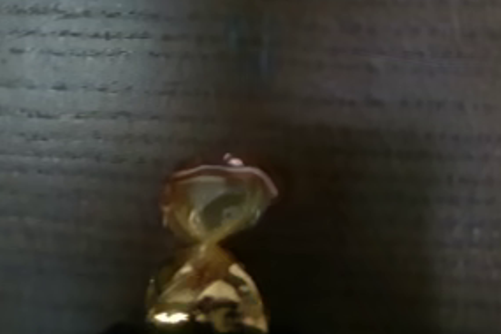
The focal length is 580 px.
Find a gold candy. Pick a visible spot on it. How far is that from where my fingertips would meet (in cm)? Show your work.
Where the fingertips would meet: at (213, 324), depth ≈ 9.9 cm
Gold candy: at (204, 308), depth ≈ 8.6 cm
Ahead = object depth - fingertip depth = 8.6 - 9.9 = -1.3 cm
Right of the fingertips ≈ -0.1 cm
Down from the fingertips ≈ -0.7 cm
Straight-line distance = √(ahead² + right² + down²) = √((-1.3)² + (-0.1)² + (-0.7)²) = 1.5 cm
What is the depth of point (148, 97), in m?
0.098
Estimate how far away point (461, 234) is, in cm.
9.8
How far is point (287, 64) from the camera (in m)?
0.095
